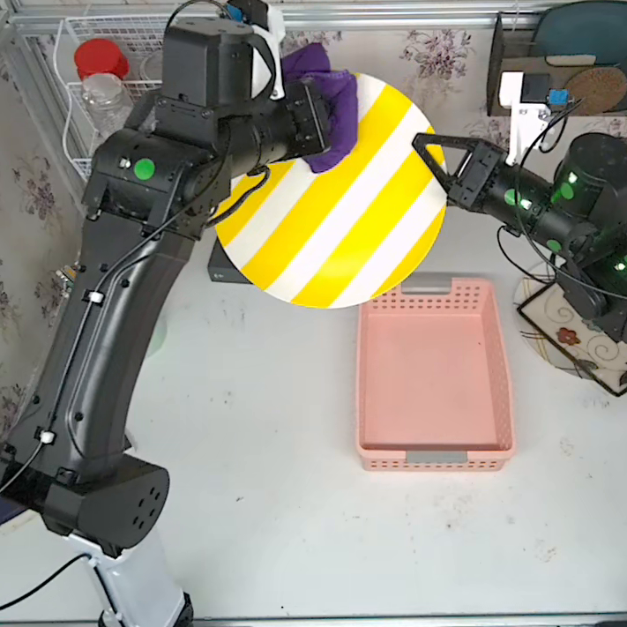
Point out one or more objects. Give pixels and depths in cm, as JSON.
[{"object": "teal plate in holder", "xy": [613, 35], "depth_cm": 93.9}, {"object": "red lidded jar", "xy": [91, 56], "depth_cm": 92.8}]
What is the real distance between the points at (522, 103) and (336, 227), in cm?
22.5
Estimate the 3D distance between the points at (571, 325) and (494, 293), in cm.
14.6
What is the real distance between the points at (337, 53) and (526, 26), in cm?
30.2
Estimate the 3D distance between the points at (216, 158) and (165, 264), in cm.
8.6
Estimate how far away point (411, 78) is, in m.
1.091
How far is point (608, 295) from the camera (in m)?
0.551
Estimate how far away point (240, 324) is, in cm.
106.8
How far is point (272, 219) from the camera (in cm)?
68.8
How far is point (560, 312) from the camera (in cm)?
105.4
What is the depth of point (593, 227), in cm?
55.7
